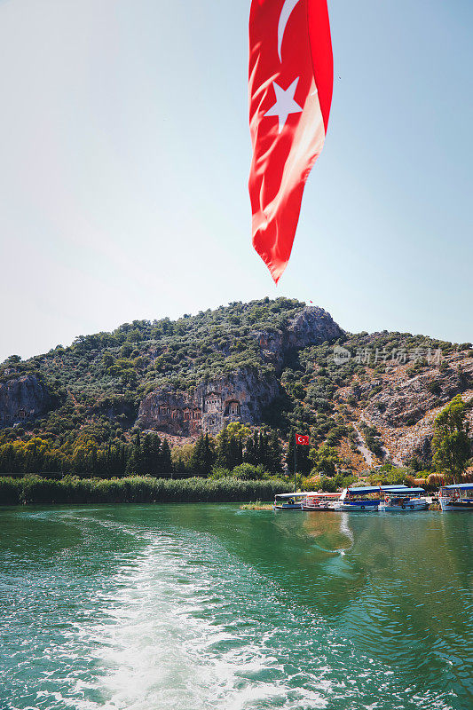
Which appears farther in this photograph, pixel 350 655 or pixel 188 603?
pixel 188 603

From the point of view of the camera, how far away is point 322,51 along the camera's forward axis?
3518 millimetres

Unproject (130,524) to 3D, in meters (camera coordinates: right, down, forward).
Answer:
(-7.94, 12.72, 34.91)

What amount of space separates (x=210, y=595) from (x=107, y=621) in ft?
12.0

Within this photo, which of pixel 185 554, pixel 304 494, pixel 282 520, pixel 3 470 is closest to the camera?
pixel 185 554

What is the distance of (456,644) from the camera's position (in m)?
10.9

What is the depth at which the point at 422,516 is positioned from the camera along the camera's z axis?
4181cm

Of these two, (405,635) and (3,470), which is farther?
(3,470)

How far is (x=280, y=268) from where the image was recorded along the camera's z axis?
397 centimetres

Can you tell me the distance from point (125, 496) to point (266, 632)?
166 ft

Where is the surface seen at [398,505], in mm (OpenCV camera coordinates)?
(17093, 15832, 48844)

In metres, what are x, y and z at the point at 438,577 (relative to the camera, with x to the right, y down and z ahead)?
(7.46, 8.20, 17.11)

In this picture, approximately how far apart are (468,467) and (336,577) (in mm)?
50344

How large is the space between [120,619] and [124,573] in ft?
18.4

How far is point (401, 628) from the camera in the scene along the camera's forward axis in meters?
12.1

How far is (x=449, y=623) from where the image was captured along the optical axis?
12375 mm

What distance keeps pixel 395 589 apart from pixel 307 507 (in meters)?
35.4

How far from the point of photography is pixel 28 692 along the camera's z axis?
8.88 metres

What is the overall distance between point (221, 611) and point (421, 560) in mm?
11148

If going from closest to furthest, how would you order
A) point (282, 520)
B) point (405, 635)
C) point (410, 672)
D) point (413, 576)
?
1. point (410, 672)
2. point (405, 635)
3. point (413, 576)
4. point (282, 520)

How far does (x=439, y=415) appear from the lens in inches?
2290

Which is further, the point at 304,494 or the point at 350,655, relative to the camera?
the point at 304,494

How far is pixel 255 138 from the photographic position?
14.5 feet
